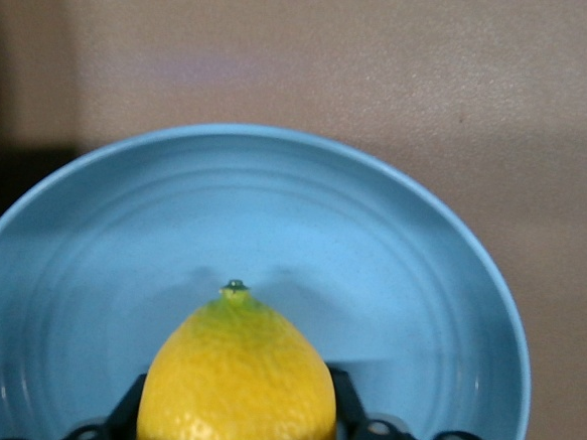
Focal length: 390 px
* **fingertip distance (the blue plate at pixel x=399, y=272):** 3.2in.
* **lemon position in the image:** x=235, y=397
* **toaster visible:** No.
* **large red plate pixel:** No large red plate in view.
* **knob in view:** No.
